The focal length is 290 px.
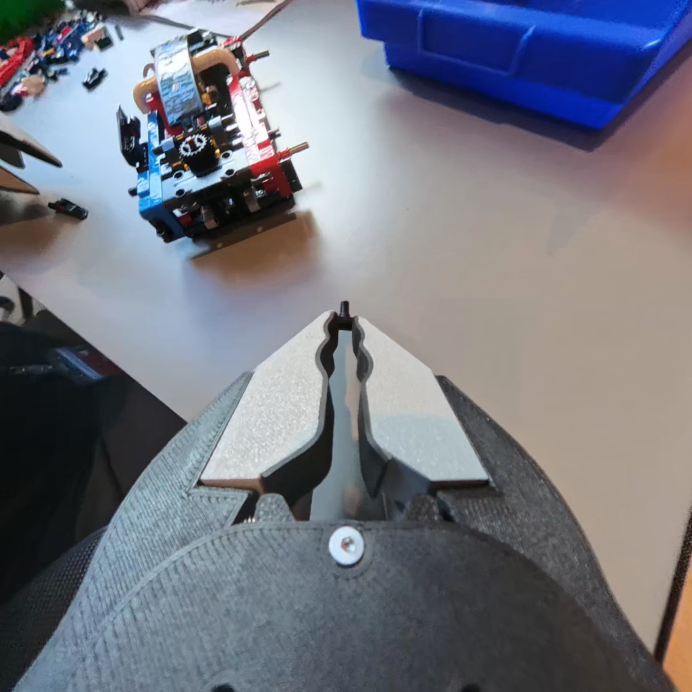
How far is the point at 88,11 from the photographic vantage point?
49.0 centimetres

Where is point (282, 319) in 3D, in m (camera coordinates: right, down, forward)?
(-0.039, -0.017, 0.181)

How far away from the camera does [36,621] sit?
0.631 ft

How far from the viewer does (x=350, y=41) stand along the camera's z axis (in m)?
0.289

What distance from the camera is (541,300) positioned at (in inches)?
6.00

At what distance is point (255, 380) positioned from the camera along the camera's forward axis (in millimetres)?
92

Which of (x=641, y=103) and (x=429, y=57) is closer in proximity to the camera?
(x=641, y=103)

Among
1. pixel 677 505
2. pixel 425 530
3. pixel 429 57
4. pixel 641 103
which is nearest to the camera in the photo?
pixel 425 530

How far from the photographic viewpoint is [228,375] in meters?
0.173

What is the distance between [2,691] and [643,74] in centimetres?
50.0

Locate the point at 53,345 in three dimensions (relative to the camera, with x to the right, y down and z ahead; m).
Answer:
(-0.340, 0.000, 0.338)

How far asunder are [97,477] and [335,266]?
33.7 centimetres

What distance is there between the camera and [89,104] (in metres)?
0.351

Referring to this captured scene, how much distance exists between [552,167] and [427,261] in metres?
0.102

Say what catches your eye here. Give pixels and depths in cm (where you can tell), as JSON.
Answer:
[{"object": "small black pin", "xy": [343, 314]}, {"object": "blue plastic bin", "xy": [524, 48], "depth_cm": 16.9}]

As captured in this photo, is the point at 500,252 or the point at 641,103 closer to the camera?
the point at 500,252

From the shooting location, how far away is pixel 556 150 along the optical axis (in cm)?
18.8

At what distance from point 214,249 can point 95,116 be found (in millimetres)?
297
